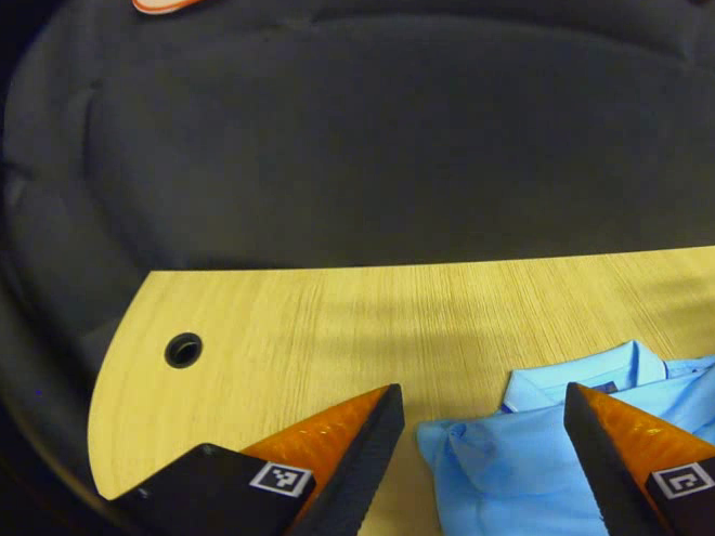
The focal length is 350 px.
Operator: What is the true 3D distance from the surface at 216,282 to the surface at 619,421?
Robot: ~0.461 metres
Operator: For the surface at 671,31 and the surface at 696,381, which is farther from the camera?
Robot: The surface at 696,381
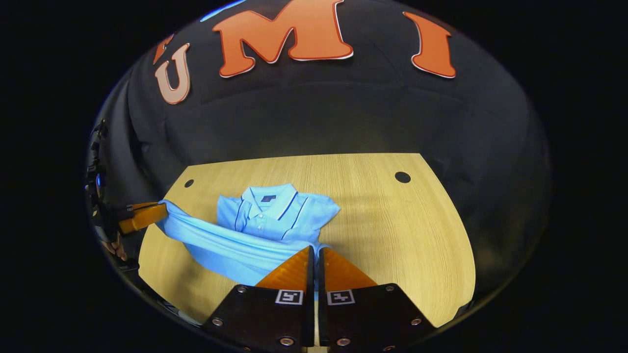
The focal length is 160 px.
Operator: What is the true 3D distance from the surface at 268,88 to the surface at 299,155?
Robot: ~0.292 metres
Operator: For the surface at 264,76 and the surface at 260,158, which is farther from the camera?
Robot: The surface at 260,158
